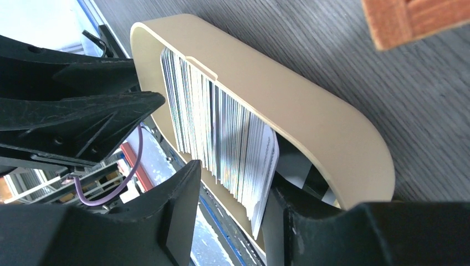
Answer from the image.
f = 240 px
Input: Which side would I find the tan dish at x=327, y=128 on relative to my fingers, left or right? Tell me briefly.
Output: Right for the tan dish.
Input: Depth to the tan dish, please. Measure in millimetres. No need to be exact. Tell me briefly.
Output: Estimated at 89 mm.
